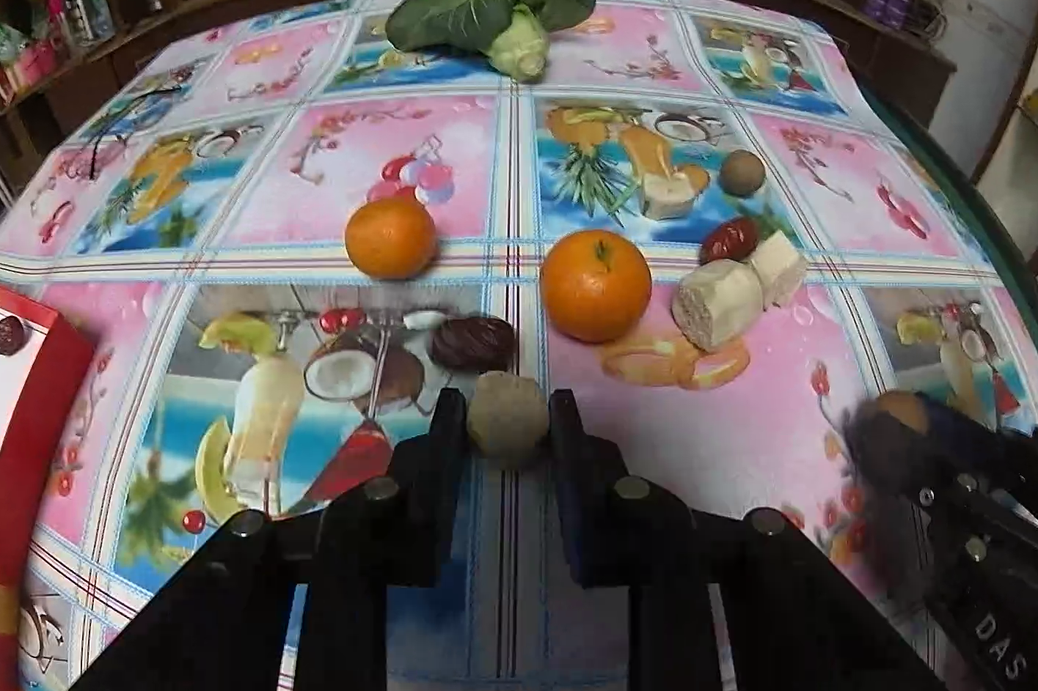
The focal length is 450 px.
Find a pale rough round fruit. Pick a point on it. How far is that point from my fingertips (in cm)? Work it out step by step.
Where the fingertips would meet: at (505, 403), depth ≈ 13.1 cm
Pale rough round fruit: at (509, 407), depth ≈ 11.2 cm
Forward = object depth - fingertip depth = 11.2 - 13.1 = -1.9 cm
Right of the fingertips ≈ 0.1 cm
Down from the fingertips ≈ -0.4 cm
Total distance = √(forward² + right² + down²) = √((-1.9)² + 0.1² + (-0.4)²) = 1.9 cm
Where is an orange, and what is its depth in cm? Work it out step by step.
Location: (594, 278)
Edges: (596, 230), (596, 342)
Span in pixels = 342 - 230 = 112 px
Real span ≈ 3.4 cm
Distance from the camera = focal length · real span / span in pixels = 450 · 3.4 / 112 = 13.7 cm
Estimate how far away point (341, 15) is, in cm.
34.9
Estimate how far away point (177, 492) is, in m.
0.108
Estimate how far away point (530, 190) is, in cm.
19.7
